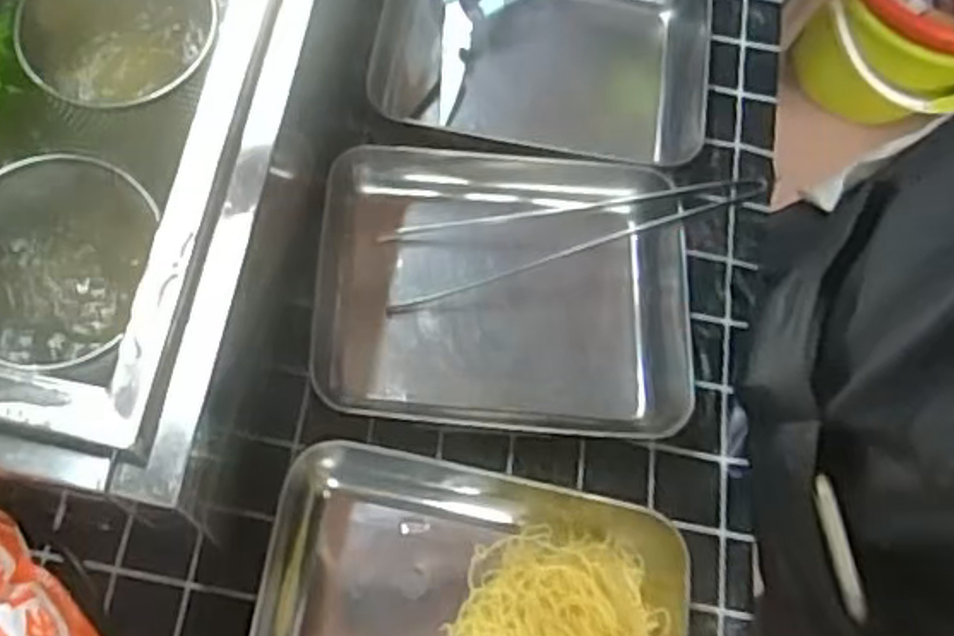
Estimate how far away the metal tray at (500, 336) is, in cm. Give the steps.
Edge pixels: (315, 292), (688, 292)
Physical span ≈ 26.3 cm
Apparent span = 688 - 315 = 373 px
Focal length ≈ 960 px
Depth = focal length × physical span / apparent span = 960 × 26.3 / 373 = 67.7 cm
